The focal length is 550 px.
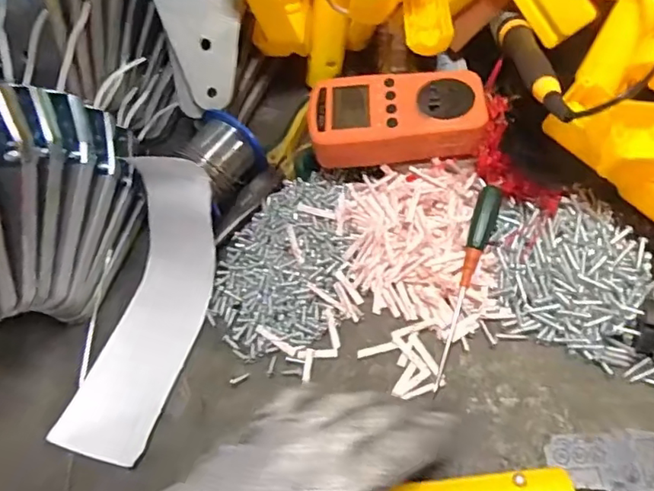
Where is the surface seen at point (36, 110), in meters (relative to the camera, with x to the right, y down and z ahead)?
(-0.167, -0.079, 0.331)

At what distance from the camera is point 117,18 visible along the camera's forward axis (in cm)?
41.3

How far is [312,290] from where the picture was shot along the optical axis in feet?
1.27

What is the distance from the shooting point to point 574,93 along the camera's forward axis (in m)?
0.36

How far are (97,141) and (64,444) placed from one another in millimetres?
192

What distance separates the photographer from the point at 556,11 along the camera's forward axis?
38.4 centimetres

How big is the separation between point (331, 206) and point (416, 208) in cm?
6.4

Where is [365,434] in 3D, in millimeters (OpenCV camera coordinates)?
(19, 88, 269)

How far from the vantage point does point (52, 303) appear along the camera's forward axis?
37.6cm

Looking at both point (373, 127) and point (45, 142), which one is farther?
point (373, 127)

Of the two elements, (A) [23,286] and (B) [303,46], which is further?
(B) [303,46]

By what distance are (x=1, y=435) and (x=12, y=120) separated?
0.683 ft

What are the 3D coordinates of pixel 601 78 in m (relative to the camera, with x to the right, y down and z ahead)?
(0.187, -0.113, 0.354)

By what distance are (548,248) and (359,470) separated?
0.20m

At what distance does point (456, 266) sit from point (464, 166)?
0.249ft

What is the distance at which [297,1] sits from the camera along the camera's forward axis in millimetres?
443

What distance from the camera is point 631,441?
0.32m

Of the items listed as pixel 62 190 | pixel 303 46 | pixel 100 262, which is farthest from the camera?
pixel 303 46

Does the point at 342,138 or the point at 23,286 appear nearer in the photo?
the point at 23,286

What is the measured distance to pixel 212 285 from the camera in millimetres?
406

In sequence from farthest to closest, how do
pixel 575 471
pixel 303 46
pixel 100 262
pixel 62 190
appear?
pixel 303 46 → pixel 100 262 → pixel 62 190 → pixel 575 471

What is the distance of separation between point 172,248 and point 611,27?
1.125ft

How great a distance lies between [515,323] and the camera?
36.5 cm
